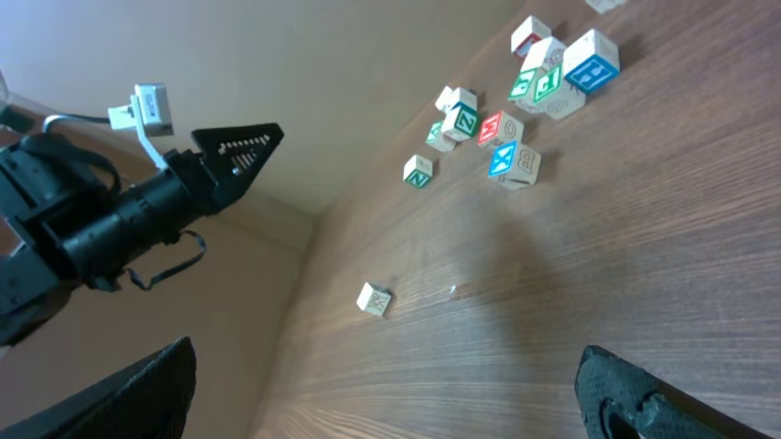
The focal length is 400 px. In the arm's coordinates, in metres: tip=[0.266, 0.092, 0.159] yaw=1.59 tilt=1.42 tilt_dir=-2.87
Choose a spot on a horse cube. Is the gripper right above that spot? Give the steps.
Horse cube: at (503, 128)
Spot straight below the gripper: below the picture
Offset right in the picture ≈ -0.027 m
Offset up in the picture ≈ 0.300 m
Picture right, in the arm's axes = (cos(yaw), sin(yaw)) = (cos(1.59), sin(1.59)) = (-0.019, 1.000)
Picture up, in the arm's axes = (-sin(yaw), cos(yaw)) = (-1.000, -0.019)
Move = offset right × picture right + offset up × picture up = -0.027 × (-0.019, 1.000) + 0.300 × (-1.000, -0.019) = (-0.299, -0.033) m
Goal = tip + move = (0.266, 0.092) + (-0.299, -0.033) = (-0.033, 0.059) m
Length of the move = √((-0.299)² + (-0.033)²) = 0.301 m
Lined up (within 0.02 m)? 0.301 ≥ 0.02, so no
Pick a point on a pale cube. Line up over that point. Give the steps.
Pale cube: at (375, 296)
Spot straight below the gripper: below the picture
Offset right in the picture ≈ -0.279 m
Offset up in the picture ≈ 0.261 m
Picture right, in the arm's axes = (cos(yaw), sin(yaw)) = (cos(1.59), sin(1.59)) = (-0.019, 1.000)
Picture up, in the arm's axes = (-sin(yaw), cos(yaw)) = (-1.000, -0.019)
Move = offset right × picture right + offset up × picture up = -0.279 × (-0.019, 1.000) + 0.261 × (-1.000, -0.019) = (-0.256, -0.284) m
Goal = tip + move = (0.266, 0.092) + (-0.256, -0.284) = (0.010, -0.192) m
Length of the move = √((-0.256)² + (-0.284)²) = 0.382 m
Lined up already (within 0.02 m)? 0.382 ≥ 0.02, so no
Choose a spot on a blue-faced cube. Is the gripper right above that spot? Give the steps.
Blue-faced cube: at (592, 62)
Spot straight below the gripper: below the picture
Offset right in the picture ≈ 0.063 m
Offset up in the picture ≈ 0.263 m
Picture right, in the arm's axes = (cos(yaw), sin(yaw)) = (cos(1.59), sin(1.59)) = (-0.019, 1.000)
Picture up, in the arm's axes = (-sin(yaw), cos(yaw)) = (-1.000, -0.019)
Move = offset right × picture right + offset up × picture up = 0.063 × (-0.019, 1.000) + 0.263 × (-1.000, -0.019) = (-0.264, 0.058) m
Goal = tip + move = (0.266, 0.092) + (-0.264, 0.058) = (0.002, 0.150) m
Length of the move = √((-0.264)² + 0.058²) = 0.270 m
Lined up (within 0.02 m)? 0.270 ≥ 0.02, so no
